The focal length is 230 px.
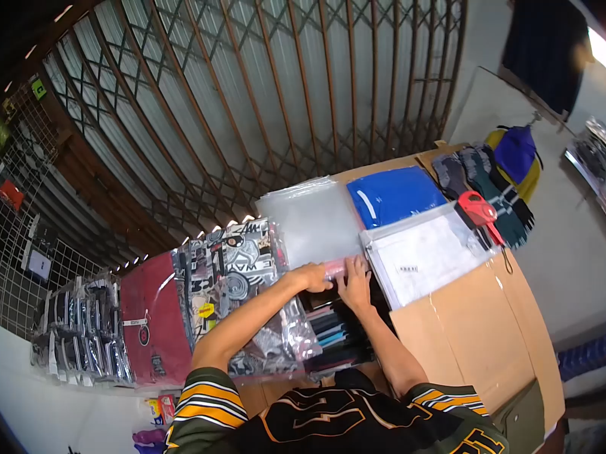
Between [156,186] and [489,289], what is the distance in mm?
1926

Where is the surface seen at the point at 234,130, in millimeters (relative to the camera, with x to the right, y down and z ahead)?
(-424, -596, 1301)

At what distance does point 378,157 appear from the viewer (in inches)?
68.64

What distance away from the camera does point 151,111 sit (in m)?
1.016

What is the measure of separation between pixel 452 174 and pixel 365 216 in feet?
1.472

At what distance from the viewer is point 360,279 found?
600 millimetres

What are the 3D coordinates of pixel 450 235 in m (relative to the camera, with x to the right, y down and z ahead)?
(0.475, 0.024, 0.644)

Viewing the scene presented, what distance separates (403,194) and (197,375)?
875 mm

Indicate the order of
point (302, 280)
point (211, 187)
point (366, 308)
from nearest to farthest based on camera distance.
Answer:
point (302, 280) < point (366, 308) < point (211, 187)

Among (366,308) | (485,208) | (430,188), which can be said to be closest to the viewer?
(366,308)

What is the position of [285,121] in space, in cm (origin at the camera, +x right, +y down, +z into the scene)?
(-11.1, -64.7, 132.6)

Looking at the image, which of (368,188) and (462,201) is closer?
(462,201)

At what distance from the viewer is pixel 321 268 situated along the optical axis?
1.920 ft

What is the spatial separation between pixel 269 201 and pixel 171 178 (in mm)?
926

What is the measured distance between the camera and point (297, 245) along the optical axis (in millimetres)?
786

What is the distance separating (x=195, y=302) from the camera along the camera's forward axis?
1.793 ft

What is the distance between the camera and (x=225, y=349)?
0.350 m

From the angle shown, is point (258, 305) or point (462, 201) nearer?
point (258, 305)

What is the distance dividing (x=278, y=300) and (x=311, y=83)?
1334mm

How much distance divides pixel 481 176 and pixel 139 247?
268.2 centimetres

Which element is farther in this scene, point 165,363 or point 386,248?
point 386,248

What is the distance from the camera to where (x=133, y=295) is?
0.512 meters

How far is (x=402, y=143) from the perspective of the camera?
1.703 metres
